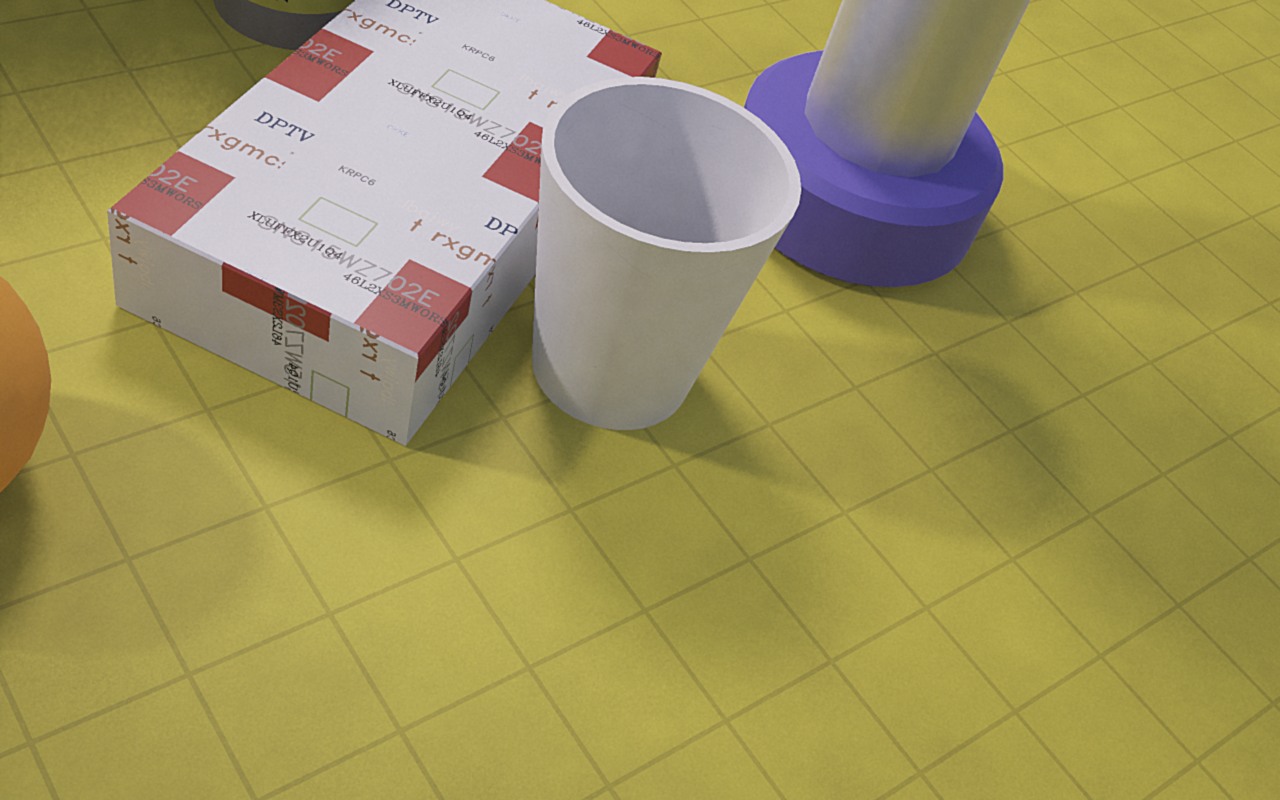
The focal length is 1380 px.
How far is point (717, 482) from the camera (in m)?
0.389
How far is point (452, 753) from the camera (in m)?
0.319
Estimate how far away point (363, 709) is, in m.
0.321
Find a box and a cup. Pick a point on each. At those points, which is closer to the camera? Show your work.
Box: pixel (366, 201), depth ~ 38.0 cm
Cup: pixel (630, 284), depth ~ 34.1 cm
Depths: 34.1 < 38.0
Closer: cup
